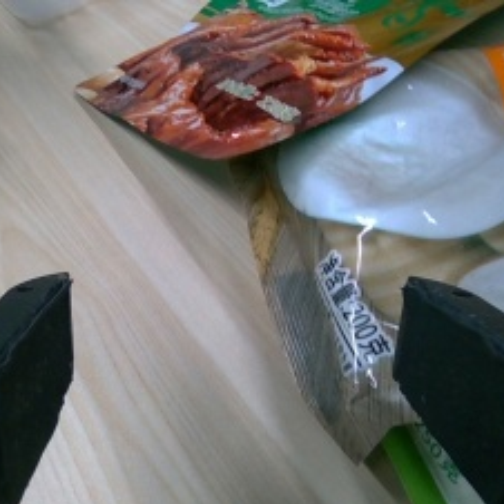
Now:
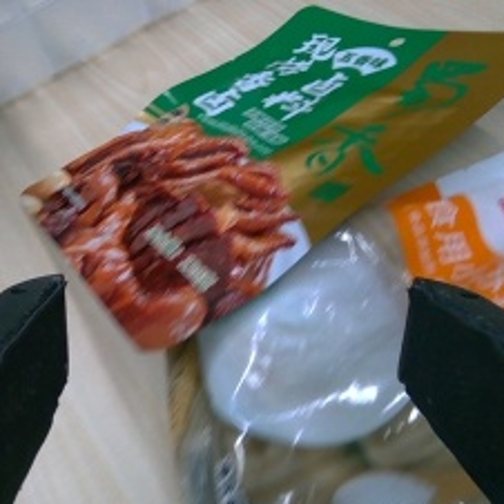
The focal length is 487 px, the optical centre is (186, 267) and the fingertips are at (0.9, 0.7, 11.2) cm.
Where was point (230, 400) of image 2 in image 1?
[329, 205]
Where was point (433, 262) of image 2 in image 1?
out of view
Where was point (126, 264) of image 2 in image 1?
[195, 116]
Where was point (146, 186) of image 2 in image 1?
[211, 56]
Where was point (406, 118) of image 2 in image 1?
out of view
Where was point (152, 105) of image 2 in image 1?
[208, 7]
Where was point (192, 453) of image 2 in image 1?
[283, 276]
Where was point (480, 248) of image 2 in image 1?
out of view
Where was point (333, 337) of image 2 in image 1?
[433, 157]
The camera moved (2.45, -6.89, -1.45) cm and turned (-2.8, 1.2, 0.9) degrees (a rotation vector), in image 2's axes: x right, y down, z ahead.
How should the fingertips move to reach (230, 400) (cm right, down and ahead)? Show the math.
In image 1: (329, 205)
Lens distortion: small
Corrected for the turn = (329, 205) rotated by (2.8, -1.2, -0.9) degrees = (318, 179)
Disparity in y = 179 - 400 = -221 px
Pixels from centre = 179 - 267 = -88 px
Depth = (focal length · move down - pixels from centre · move ahead) / disparity = (487 · (-6.89) - (-88) · (-1.45)) / (-221) = (-3355.43 - 127.6) / (-221) = -3483.03 / (-221) = 15.8 cm
Right of the camera = (x - centre x) · depth / focal length = (230 - 186) · 15.8 / 487 = 1.4 cm
Down from the camera = (y - centre y) · depth / focal length = (400 - 267) · 15.8 / 487 = 4.3 cm
From the fingertips = (right, down, depth) - fingertips = (1.4, 4.3, 15.8) - (0.9, 0.7, 11.2) = (0.5, 3.6, 4.6) cm
Would closing now pinch that exact spot? no
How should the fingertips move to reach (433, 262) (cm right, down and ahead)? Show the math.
In image 1: out of view, so can't triangulate
Depth by eye ≈ 19.0 cm
Right of the camera = (x - centre x) · depth / focal length = (433 - 186) · 19.0 / 487 = 9.6 cm
Down from the camera = (y - centre y) · depth / focal length = (262 - 267) · 19.0 / 487 = -0.2 cm
From the fingertips = (right, down, depth) - fingertips = (9.6, -0.2, 19.0) - (0.9, 0.7, 11.2) = (8.7, -0.9, 7.8) cm
Would closing now pinch that exact spot? no
